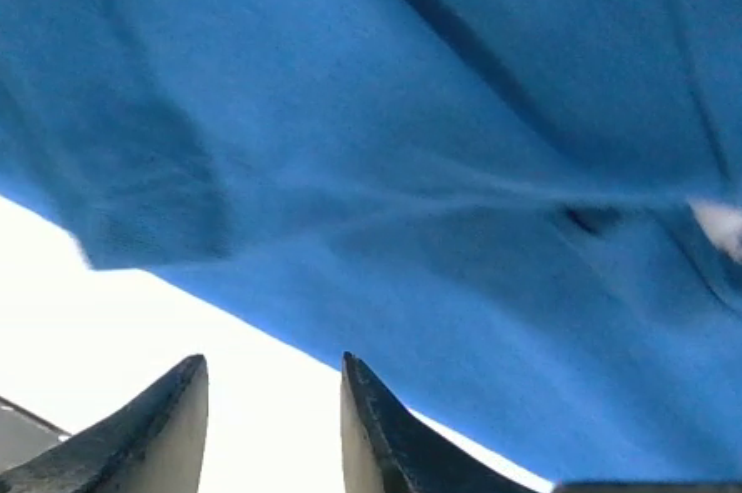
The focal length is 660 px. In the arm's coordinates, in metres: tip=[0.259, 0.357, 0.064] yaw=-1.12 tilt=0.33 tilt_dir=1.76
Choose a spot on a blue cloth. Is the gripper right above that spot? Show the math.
Blue cloth: pixel (412, 129)
Where the gripper would land: (324, 255)
Offset right in the picture ~ 0.019 m
Offset up in the picture ~ 0.046 m
Picture right, in the arm's axes = (cos(yaw), sin(yaw)) = (cos(-1.12), sin(-1.12)) = (0.436, -0.900)
Picture up, in the arm's axes = (-sin(yaw), cos(yaw)) = (0.900, 0.436)
Move = offset right * picture right + offset up * picture up = 0.019 * (0.436, -0.900) + 0.046 * (0.900, 0.436) = (0.050, 0.003) m
New position = tip + move = (0.259, 0.357) + (0.050, 0.003) = (0.309, 0.360) m
Length of the move = sqrt(0.050**2 + 0.003**2) = 0.050 m
Lined up (within 0.02 m)? 0.050 >= 0.02, so no
